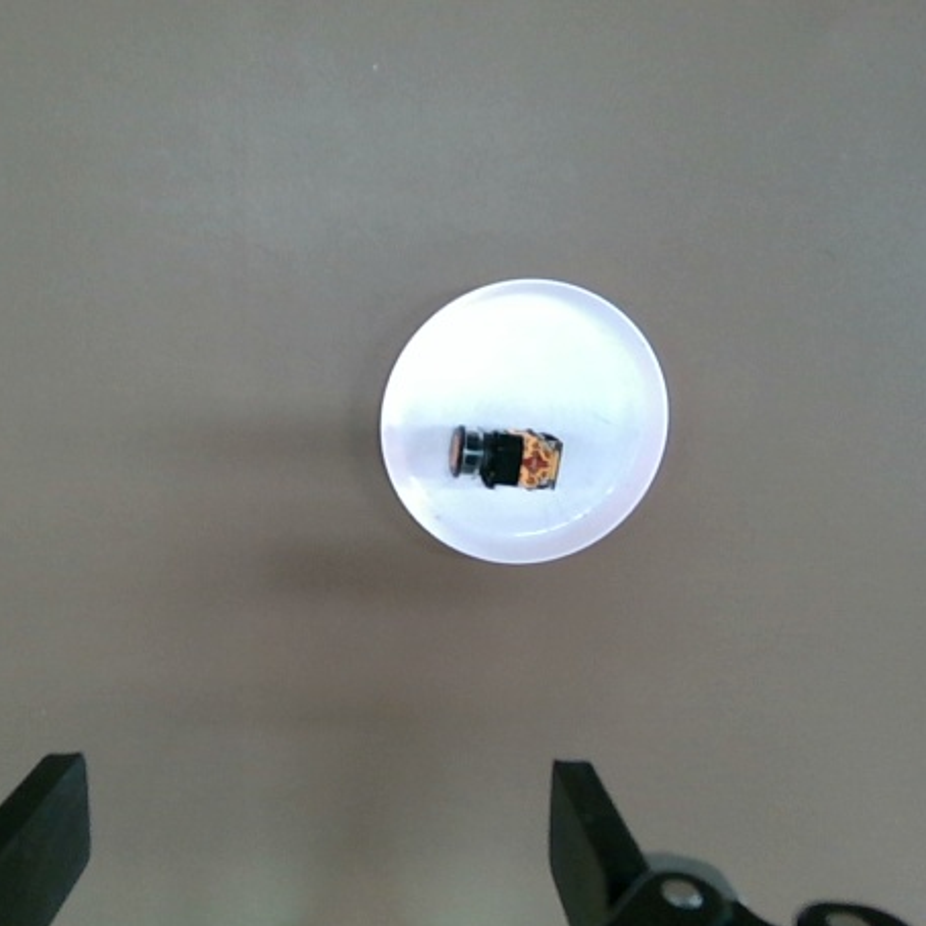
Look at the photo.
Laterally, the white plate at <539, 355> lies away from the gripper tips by 11.7 cm right.
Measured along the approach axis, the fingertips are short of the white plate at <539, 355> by 35.6 cm.
